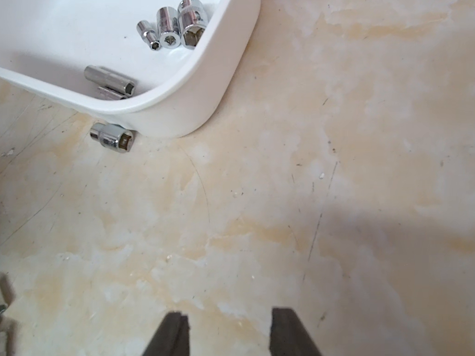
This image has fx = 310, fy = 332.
Aiming the tool tip at the short socket seen at 168,21 without moving forward requires 1.8 inches left and 2.7 inches up.
For the fingertips to be even with the short socket seen at 168,21, the arm must advance 7.9 inches.
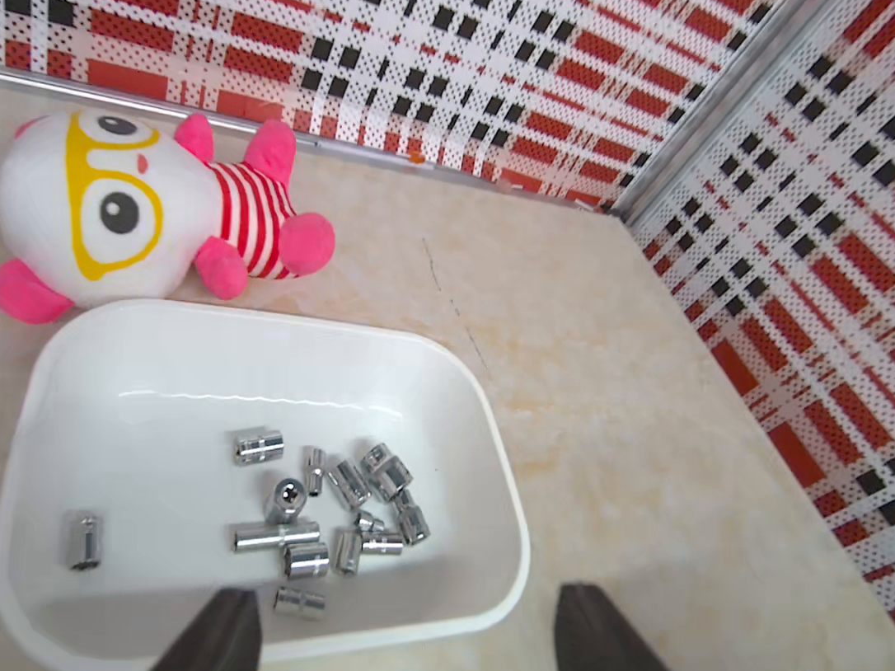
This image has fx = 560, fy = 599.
For the fingertips to be even with the chrome socket seen at 250,535, the arm must advance 6.0 inches.
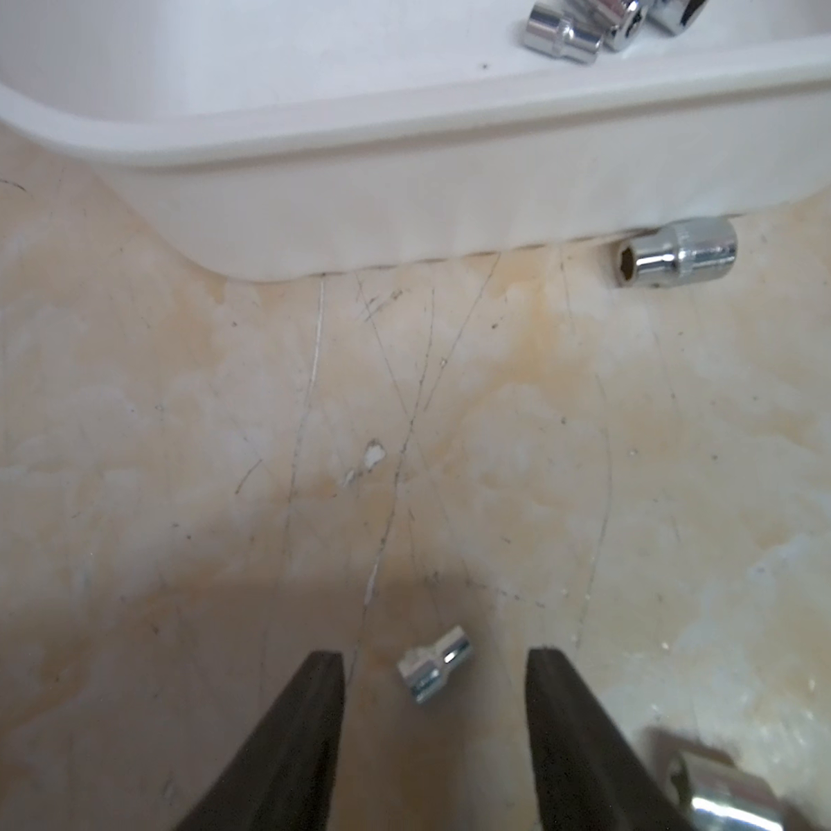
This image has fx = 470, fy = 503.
For the fingertips to be even with the small shiny socket seen at 689,252, the arm must advance 2.9 inches.
